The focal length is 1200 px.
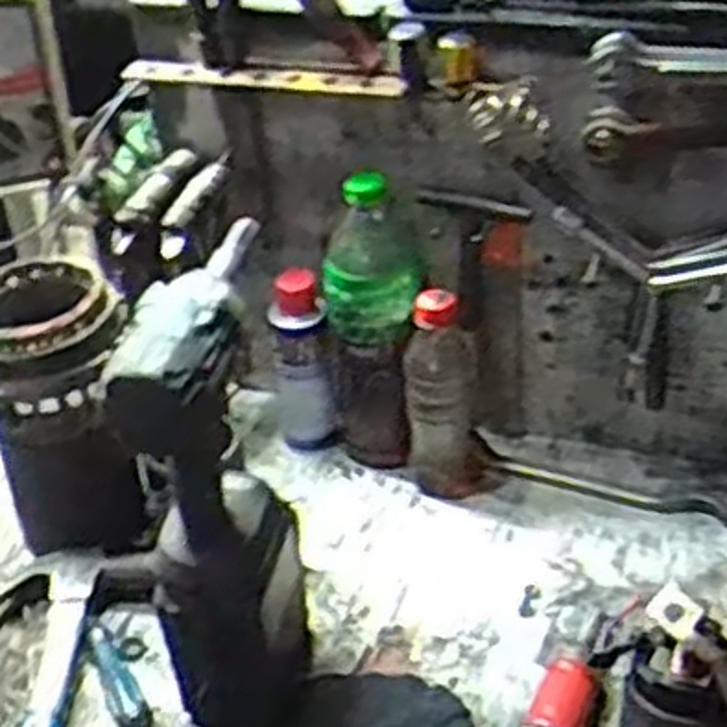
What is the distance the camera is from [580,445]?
1088 mm

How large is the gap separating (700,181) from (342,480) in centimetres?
40.2

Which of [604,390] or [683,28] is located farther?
[604,390]

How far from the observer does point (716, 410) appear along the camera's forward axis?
1021mm

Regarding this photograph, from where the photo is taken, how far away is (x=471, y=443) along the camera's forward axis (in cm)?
108.9

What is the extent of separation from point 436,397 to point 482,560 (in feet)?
0.457

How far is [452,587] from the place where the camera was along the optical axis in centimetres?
95.8

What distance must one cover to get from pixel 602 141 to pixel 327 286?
258 millimetres

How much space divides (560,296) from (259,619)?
15.57 inches

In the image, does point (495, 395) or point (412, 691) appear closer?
point (412, 691)

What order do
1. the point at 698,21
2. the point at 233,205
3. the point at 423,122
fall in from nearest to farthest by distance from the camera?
the point at 698,21
the point at 423,122
the point at 233,205

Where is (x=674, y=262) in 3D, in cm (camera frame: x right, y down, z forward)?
(23.2, -7.5, 90.8)

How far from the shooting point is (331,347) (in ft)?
3.410

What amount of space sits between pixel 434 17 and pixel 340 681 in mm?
501

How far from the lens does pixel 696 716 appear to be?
0.538 meters

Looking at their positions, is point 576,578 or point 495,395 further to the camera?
point 495,395

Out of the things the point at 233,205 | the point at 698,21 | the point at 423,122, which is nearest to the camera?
the point at 698,21

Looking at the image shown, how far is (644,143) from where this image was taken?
0.896 m

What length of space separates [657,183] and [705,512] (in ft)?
0.936

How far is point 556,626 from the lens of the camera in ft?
3.017

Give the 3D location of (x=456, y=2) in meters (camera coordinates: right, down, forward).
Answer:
(0.069, -0.267, 0.891)

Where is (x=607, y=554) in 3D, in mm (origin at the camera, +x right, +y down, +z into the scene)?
(198, 155, 986)

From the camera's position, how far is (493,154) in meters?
0.926
